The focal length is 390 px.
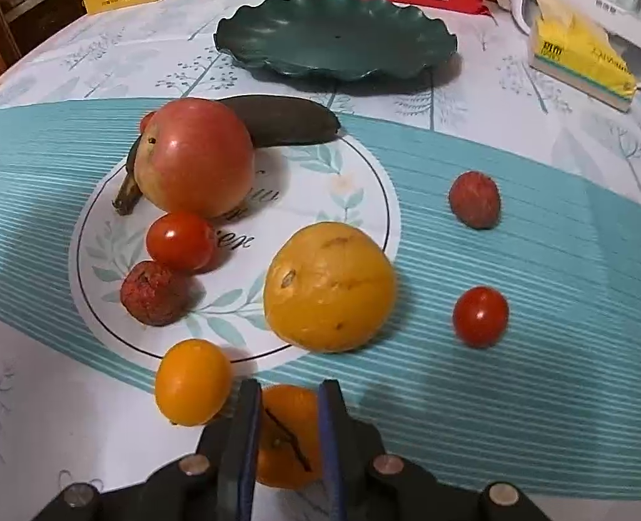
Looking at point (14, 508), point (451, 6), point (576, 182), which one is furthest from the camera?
point (451, 6)

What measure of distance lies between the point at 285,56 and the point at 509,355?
319 millimetres

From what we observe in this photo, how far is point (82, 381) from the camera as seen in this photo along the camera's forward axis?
0.523ft

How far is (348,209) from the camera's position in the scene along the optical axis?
0.731 ft

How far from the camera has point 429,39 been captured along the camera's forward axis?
13.78 inches

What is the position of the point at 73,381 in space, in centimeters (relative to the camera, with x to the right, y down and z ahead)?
(-12.6, 6.1, 15.9)

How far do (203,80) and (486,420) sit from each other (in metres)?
0.35

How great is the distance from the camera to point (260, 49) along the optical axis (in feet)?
1.13

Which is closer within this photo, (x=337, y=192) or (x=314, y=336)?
(x=314, y=336)

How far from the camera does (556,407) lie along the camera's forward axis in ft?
0.51

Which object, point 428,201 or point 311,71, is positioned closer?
point 428,201

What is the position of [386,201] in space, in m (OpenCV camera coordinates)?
(0.040, -0.036, 0.228)

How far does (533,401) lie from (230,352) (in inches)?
5.95

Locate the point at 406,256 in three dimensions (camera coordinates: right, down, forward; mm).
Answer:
(47, -2, 204)

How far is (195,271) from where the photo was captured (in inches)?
7.77

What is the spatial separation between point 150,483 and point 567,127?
1.303 feet

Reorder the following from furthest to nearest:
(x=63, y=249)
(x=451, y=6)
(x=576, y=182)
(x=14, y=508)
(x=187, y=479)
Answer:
(x=451, y=6) > (x=576, y=182) > (x=63, y=249) > (x=14, y=508) > (x=187, y=479)

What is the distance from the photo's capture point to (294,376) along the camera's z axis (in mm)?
166

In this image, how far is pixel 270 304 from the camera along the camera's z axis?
0.15 meters

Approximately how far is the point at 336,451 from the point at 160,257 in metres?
0.14

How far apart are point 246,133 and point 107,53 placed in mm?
363

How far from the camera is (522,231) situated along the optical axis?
0.22m

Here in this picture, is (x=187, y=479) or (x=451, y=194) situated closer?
(x=187, y=479)
